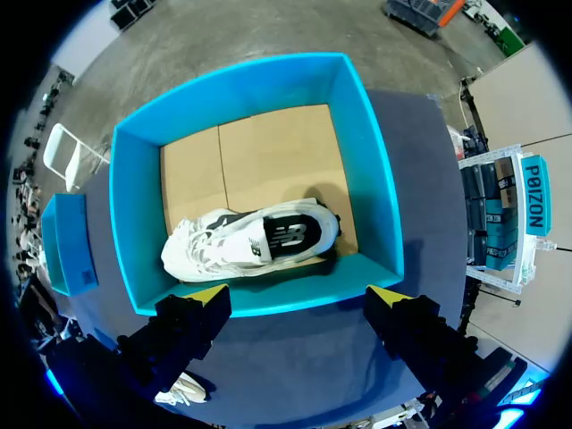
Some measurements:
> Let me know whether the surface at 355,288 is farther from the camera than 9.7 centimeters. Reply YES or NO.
YES
